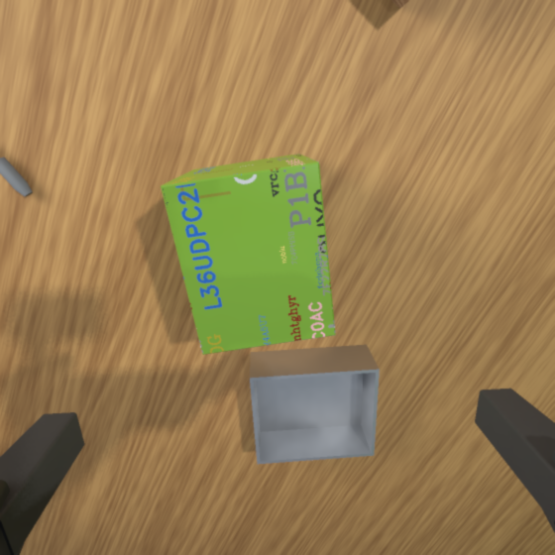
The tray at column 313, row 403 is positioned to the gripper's right.
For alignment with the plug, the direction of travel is left.
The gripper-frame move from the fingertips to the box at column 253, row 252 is 1 centimeter to the left, 2 centimeters up and 11 centimeters forward.
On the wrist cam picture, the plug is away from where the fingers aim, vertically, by 5 centimeters up.
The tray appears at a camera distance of 35 centimeters.
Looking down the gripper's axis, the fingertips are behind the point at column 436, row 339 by 21 centimeters.
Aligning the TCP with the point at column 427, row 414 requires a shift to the right.
